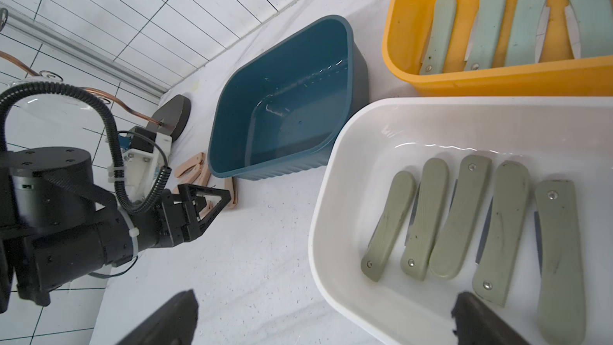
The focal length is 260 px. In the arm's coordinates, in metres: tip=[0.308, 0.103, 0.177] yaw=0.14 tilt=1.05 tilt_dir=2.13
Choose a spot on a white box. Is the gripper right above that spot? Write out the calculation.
White box: at (364, 117)
Going straight down, the gripper lands at: (437, 301)
Gap right in the image ≈ -0.026 m
Gap up in the image ≈ 0.141 m
Image right, in the arm's axes = (cos(yaw), sin(yaw)) = (cos(0.14), sin(0.14)) = (0.990, 0.140)
Image up, in the arm's axes = (-sin(yaw), cos(yaw)) = (-0.140, 0.990)
Move = gap right × image right + gap up × image up = -0.026 × (0.990, 0.140) + 0.141 × (-0.140, 0.990) = (-0.045, 0.136) m
Target = tip + move = (0.308, 0.103) + (-0.045, 0.136) = (0.263, 0.239) m
Length of the move = √((-0.045)² + 0.136²) = 0.143 m
Lined up (within 0.02 m)? 0.143 ≥ 0.02, so no
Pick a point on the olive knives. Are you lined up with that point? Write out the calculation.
Olive knives: at (458, 214)
Going straight down, the gripper lands at: (437, 301)
Gap right in the image ≈ 0.029 m
Gap up in the image ≈ 0.060 m
Image right, in the arm's axes = (cos(yaw), sin(yaw)) = (cos(0.14), sin(0.14)) = (0.990, 0.140)
Image up, in the arm's axes = (-sin(yaw), cos(yaw)) = (-0.140, 0.990)
Move = gap right × image right + gap up × image up = 0.029 × (0.990, 0.140) + 0.060 × (-0.140, 0.990) = (0.020, 0.063) m
Target = tip + move = (0.308, 0.103) + (0.020, 0.063) = (0.328, 0.166) m
Length of the move = √(0.020² + 0.063²) = 0.066 m
Lined up (within 0.02 m)? 0.066 ≥ 0.02, so no
